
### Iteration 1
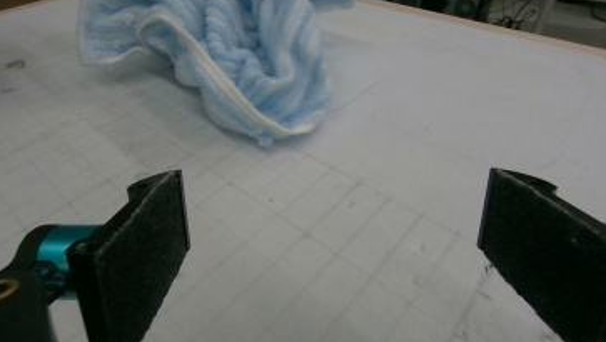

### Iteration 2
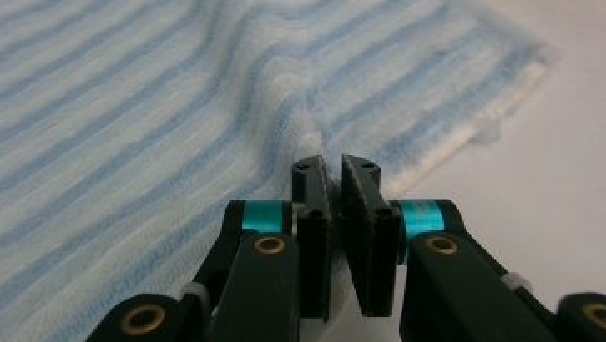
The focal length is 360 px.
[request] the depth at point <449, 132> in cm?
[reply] Approximately 12.8 cm
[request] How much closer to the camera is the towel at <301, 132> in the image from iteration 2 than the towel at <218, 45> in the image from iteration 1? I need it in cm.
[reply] 15.1 cm
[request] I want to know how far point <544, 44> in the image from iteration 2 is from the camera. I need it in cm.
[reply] Approximately 15.2 cm
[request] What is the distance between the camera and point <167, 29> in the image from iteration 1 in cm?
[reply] Approximately 24.5 cm
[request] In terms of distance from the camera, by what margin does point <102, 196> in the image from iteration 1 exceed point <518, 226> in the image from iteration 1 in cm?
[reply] Approximately 12.1 cm
